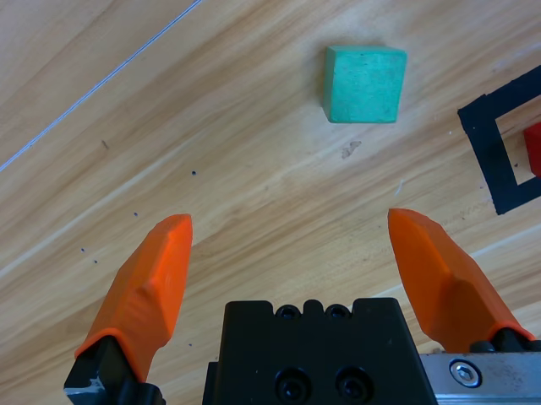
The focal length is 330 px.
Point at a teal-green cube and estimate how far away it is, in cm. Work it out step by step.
Location: (363, 75)
Edges: (364, 122), (366, 46)
Apparent span = sqrt((366 - 364)^2 + (122 - 46)^2) = 76 px
True span: about 4.2 cm
Distance from the camera = focal length * true span / apparent span = 330 * 4.2 / 76 = 18.2 cm
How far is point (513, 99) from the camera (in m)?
0.23
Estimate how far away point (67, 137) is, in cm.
25.3
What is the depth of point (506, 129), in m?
0.24
